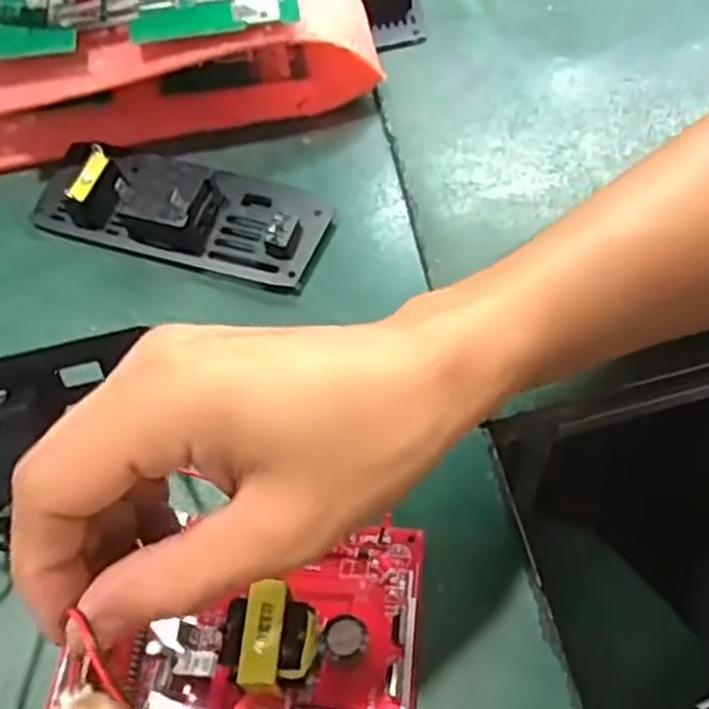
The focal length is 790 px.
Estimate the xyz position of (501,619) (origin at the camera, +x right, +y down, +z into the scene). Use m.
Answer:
(0.057, 0.101, 0.297)

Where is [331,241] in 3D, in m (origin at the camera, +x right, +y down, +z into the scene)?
(-0.010, -0.056, 0.391)

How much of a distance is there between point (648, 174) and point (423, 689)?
0.685 feet

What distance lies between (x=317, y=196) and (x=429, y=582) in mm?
197

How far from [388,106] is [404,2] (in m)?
0.071

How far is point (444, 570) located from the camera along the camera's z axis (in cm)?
30.8

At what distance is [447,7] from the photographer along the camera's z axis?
45.9 cm

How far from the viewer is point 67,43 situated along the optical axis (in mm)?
381

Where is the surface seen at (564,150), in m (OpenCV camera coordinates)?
(0.111, -0.107, 0.403)

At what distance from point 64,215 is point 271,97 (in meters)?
0.125

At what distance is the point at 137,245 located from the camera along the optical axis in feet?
1.283

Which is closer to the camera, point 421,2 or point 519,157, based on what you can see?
point 519,157

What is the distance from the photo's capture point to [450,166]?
403 mm

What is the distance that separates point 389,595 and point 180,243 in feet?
0.631

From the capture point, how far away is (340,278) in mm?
383

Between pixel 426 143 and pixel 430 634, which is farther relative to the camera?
pixel 426 143

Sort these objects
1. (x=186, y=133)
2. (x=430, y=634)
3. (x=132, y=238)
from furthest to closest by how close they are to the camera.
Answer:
(x=186, y=133) → (x=132, y=238) → (x=430, y=634)

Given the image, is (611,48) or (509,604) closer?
(509,604)

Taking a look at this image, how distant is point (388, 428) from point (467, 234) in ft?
0.623

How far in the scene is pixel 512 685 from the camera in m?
0.290

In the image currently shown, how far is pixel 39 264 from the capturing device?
0.398m

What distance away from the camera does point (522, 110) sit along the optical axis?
1.366 ft

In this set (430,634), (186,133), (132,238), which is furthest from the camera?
(186,133)
